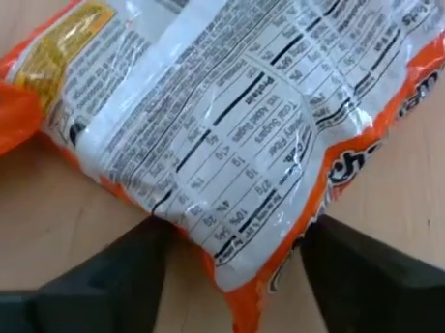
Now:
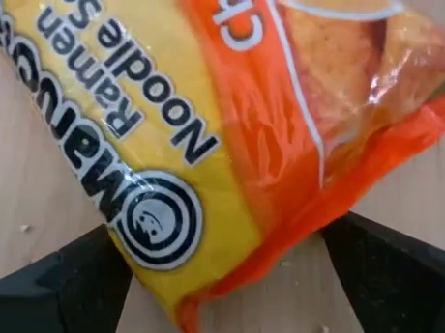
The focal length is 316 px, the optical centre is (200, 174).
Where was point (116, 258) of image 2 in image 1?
on the gripper
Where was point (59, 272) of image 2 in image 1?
on the gripper
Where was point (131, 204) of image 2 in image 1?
moved
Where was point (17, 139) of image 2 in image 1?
out of view
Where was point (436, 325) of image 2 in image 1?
on the gripper
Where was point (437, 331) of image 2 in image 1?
on the gripper
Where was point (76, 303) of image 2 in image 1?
on the gripper
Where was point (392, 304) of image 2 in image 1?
on the gripper
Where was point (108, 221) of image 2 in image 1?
on the gripper
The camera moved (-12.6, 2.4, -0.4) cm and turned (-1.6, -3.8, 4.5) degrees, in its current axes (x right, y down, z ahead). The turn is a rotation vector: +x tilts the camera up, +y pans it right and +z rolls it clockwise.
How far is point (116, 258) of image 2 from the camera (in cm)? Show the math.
In image 1: it moves with the camera, so can't triangulate
Depth by eye: about 8.2 cm
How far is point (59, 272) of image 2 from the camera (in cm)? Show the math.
In image 1: it moves with the camera, so can't triangulate
Depth by eye: about 6.3 cm
